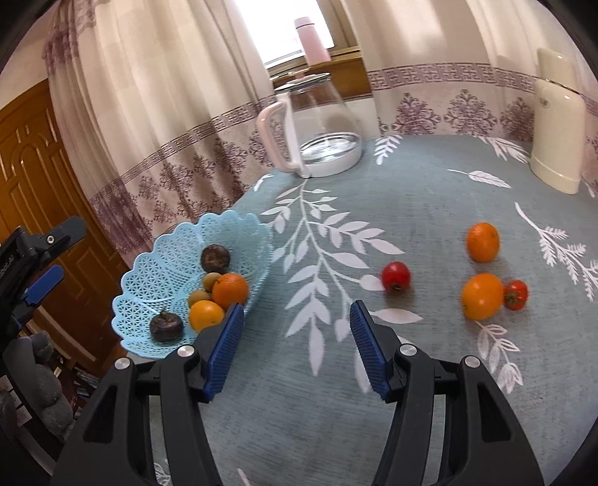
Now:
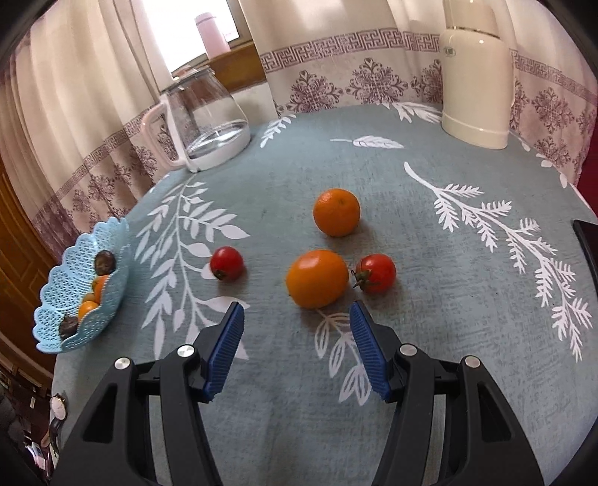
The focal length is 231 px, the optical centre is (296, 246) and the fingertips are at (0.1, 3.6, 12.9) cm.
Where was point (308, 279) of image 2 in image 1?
[484, 297]
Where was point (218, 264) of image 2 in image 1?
[393, 277]
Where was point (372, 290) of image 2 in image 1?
[513, 307]
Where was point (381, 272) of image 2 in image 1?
[521, 295]
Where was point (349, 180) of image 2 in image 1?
[478, 213]
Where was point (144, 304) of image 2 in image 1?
[284, 310]
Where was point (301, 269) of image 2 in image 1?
[476, 288]
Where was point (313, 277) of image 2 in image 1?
[486, 296]
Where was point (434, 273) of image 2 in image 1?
[545, 297]
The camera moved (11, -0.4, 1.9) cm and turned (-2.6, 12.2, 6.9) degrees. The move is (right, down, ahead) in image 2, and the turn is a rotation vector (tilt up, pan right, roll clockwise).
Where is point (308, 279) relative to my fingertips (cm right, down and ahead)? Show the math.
Same point in image 1: (484, 297)
Lens distortion: too large to triangulate
Depth ≈ 14.1 cm
Right of the camera = (x - centre x) · depth / focal length = (308 - 296) · 14.1 / 231 = 0.7 cm
Down from the camera = (y - centre y) · depth / focal length = (279 - 246) · 14.1 / 231 = 2.0 cm
Offset = (right, down, depth) - fingertips = (0.7, 2.0, 14.1) - (0.1, 3.6, 12.9) = (0.6, -1.6, 1.2) cm
Would closing now pinch that exact spot? no
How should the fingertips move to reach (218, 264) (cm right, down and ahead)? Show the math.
Same point in image 1: (393, 277)
Lens distortion: too large to triangulate
Depth ≈ 18.1 cm
Right of the camera ≈ -6.5 cm
Down from the camera ≈ 1.5 cm
Offset = (right, down, depth) - fingertips = (-6.5, 1.5, 18.1) - (0.1, 3.6, 12.9) = (-6.6, -2.1, 5.2) cm
Would closing now pinch that exact spot? no
